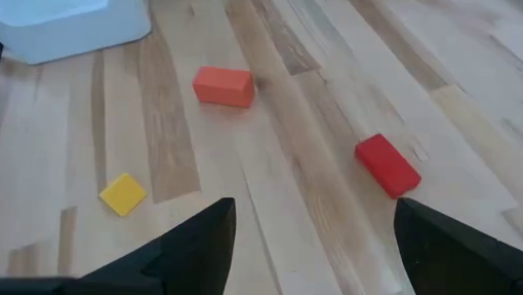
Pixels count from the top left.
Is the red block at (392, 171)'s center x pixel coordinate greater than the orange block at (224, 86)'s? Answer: yes
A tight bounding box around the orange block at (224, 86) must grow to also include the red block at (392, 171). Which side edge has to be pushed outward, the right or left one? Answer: right
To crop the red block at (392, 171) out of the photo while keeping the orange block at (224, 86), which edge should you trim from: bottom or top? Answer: bottom
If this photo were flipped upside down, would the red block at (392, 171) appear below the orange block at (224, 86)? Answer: no
